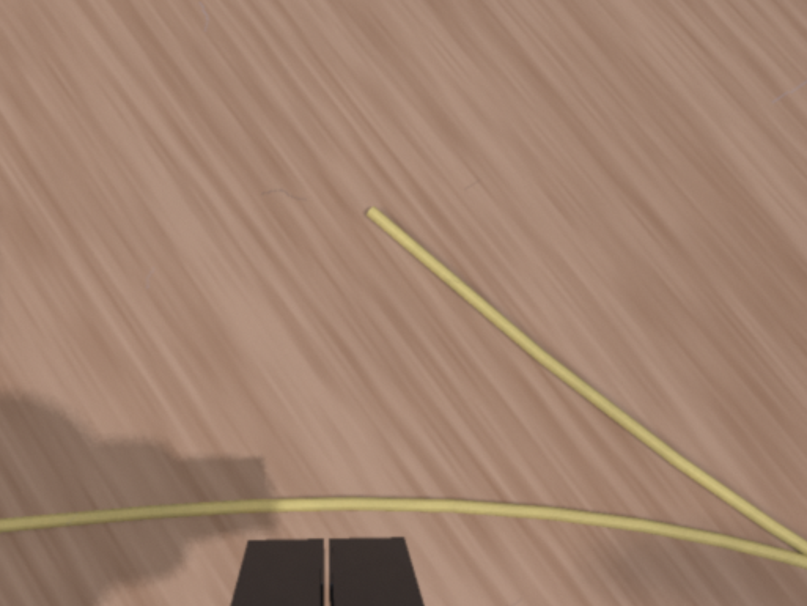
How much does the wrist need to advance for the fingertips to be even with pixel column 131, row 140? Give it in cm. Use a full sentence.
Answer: Along the tool axis, pixel column 131, row 140 sits beyond the tool tip by 12.2 cm.
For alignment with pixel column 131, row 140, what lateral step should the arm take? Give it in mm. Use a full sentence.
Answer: The sideways correction needed to align the end effector with pixel column 131, row 140 is 60 mm left.
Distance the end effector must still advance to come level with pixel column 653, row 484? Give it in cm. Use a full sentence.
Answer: Pixel column 653, row 484 lies ahead of the gripper tips, along the gripper axis, by 8.6 cm.
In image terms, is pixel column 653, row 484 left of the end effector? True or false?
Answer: False
